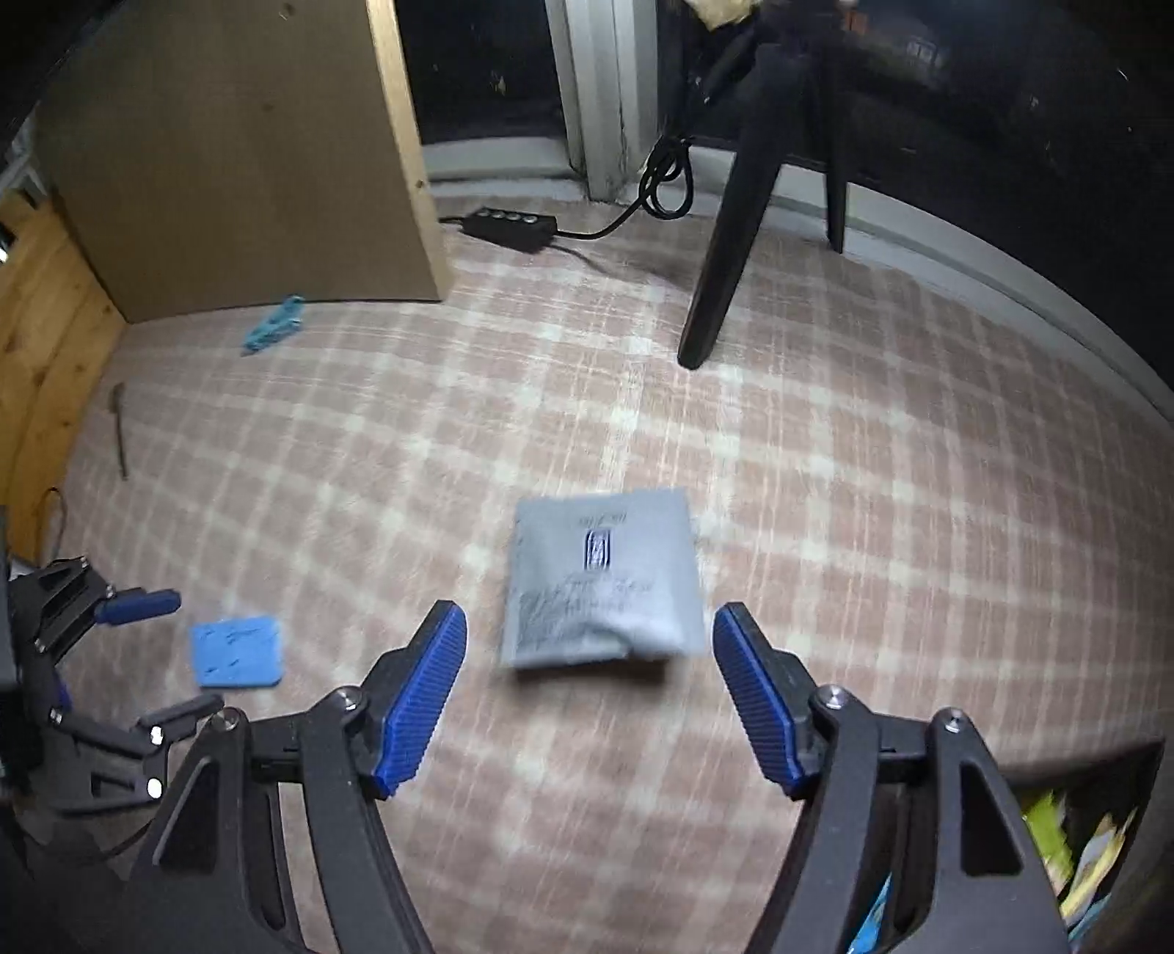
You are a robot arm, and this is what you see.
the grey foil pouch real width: 3.0 in.
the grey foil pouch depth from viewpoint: 6.6 in.
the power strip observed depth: 10.0 in.
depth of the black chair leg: 6.6 in.
